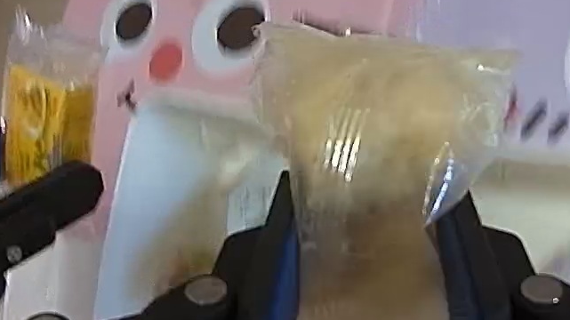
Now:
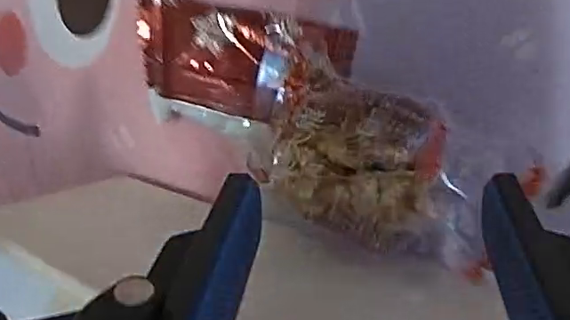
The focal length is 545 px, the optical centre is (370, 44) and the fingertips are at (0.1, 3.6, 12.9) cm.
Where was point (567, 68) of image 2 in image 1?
[530, 60]
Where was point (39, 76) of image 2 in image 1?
[188, 84]
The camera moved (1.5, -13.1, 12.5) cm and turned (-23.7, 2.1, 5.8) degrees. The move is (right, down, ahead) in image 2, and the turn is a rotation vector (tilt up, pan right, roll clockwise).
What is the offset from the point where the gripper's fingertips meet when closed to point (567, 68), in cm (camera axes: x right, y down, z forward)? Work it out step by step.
In image 1: (530, 60)
Lens distortion: small
Corrected for the turn = (530, 60) rotated by (23.7, -2.1, -5.8) degrees = (510, -192)
Shift in y = -192 - 68 = -260 px
Pixels from centre = -192 - 44 = -236 px
Depth = (focal length * move down - pixels from centre * move ahead) / shift = (545 * (-13.1) - (-236) * 12.5) / (-260) = (-7139.5 - (-2950)) / (-260) = -4189.5 / (-260) = 16.1 cm
Right of the camera ≈ 6.1 cm
Down from the camera ≈ 0.7 cm
From the fingertips = (right, down, depth) - fingertips = (6.1, 0.7, 16.1) - (0.1, 3.6, 12.9) = (6.0, -2.9, 3.2) cm
Between the fingers? no
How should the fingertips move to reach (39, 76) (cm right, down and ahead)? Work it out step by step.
In image 1: (188, 84)
Lens distortion: significant, but it mostly cancels in the depth
Corrected for the turn = (188, 84) rotated by (23.7, -2.1, -5.8) degrees = (149, -128)
Shift in y = -128 - 76 = -204 px
Pixels from centre = -128 - 44 = -172 px
Depth = (focal length * move down - pixels from centre * move ahead) / shift = (545 * (-13.1) - (-172) * 12.5) / (-204) = (-7139.5 - (-2150)) / (-204) = -4989.5 / (-204) = 24.5 cm
Right of the camera ≈ -17.2 cm
Down from the camera ≈ 1.7 cm
From the fingertips = (right, down, depth) - fingertips = (-17.2, 1.7, 24.5) - (0.1, 3.6, 12.9) = (-17.3, -1.9, 11.6) cm
Between the fingers? no
